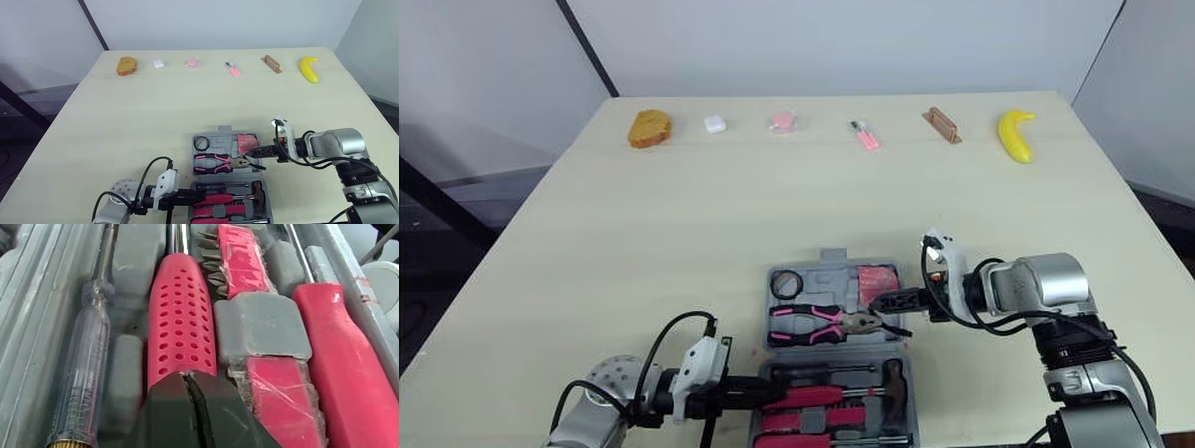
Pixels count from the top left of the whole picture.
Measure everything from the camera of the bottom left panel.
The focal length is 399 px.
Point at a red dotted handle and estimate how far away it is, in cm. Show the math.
Pixel: (179, 318)
Endpoints: (150, 321), (213, 321)
Size in the image = 213 - 150 = 63 px
True size ≈ 2.0 cm
Depth = focal length × true size / size in the image = 399 × 2.0 / 63 = 12.7 cm
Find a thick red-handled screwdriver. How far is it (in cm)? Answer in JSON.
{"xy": [360, 395], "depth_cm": 10.7}
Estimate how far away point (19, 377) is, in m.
0.094
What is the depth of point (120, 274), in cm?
13.4
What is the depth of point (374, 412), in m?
0.103
